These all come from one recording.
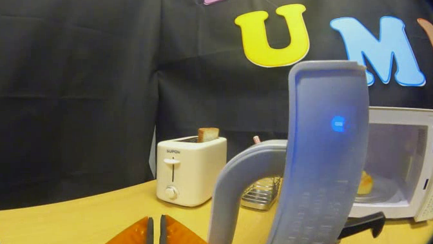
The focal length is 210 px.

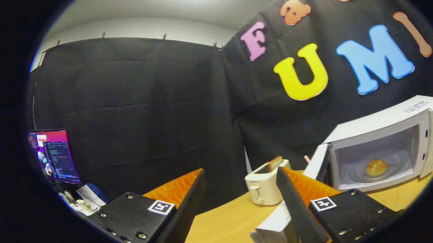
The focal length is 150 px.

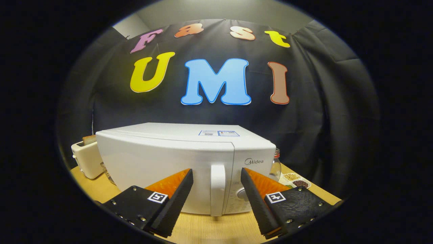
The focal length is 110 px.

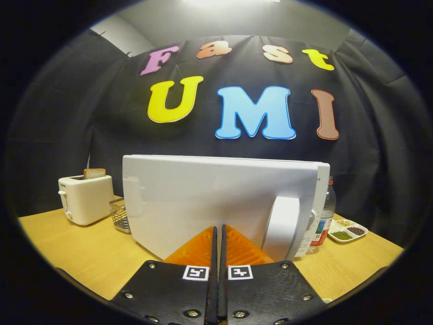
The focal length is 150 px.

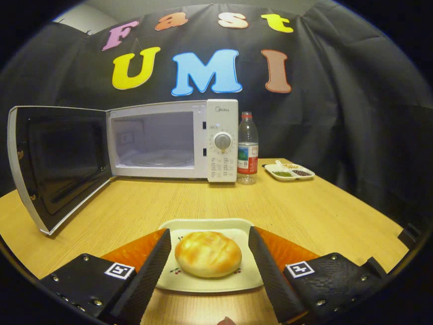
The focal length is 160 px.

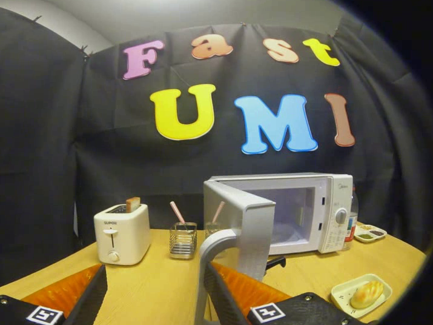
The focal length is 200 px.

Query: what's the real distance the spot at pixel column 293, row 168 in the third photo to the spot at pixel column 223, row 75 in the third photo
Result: Around 77.5 centimeters.
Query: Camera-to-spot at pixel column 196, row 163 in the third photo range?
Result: Around 15.3 centimeters.
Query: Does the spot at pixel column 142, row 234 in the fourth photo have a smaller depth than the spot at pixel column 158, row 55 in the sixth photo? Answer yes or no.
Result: Yes.
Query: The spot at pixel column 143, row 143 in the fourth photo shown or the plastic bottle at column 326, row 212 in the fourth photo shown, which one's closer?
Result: The plastic bottle at column 326, row 212 in the fourth photo shown.
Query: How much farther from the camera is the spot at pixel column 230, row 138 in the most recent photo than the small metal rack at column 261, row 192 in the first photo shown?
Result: 39.4 centimeters.
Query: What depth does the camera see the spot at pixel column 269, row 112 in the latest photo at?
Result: Around 85.0 centimeters.
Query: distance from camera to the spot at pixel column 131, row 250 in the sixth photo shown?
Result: Around 43.3 centimeters.
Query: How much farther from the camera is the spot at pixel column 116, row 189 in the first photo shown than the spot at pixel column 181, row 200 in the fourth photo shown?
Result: 64.4 centimeters.
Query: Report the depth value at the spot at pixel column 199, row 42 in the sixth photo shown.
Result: Around 92.6 centimeters.
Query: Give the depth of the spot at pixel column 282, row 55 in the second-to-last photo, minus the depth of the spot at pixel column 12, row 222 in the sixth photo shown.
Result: 21.9 centimeters.
